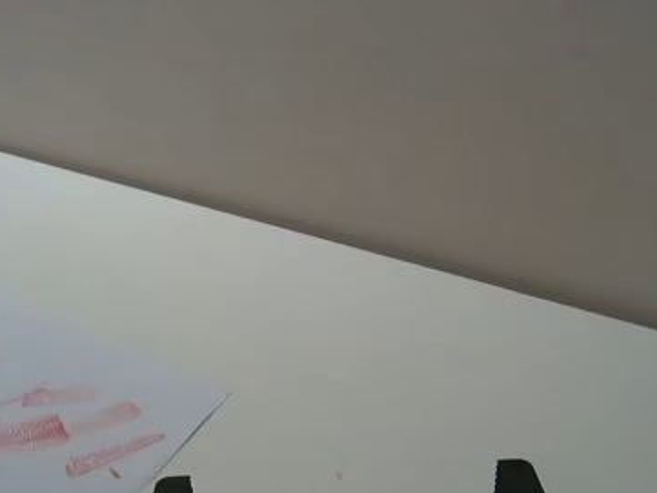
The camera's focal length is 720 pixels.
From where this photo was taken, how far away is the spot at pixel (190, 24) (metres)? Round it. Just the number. 0.45
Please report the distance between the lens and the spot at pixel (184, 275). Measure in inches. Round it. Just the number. 16
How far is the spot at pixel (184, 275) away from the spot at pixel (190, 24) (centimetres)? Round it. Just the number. 16
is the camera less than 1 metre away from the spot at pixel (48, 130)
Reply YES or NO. YES.
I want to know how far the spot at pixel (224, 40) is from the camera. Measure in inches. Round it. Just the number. 17
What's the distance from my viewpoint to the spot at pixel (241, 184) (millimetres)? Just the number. 482
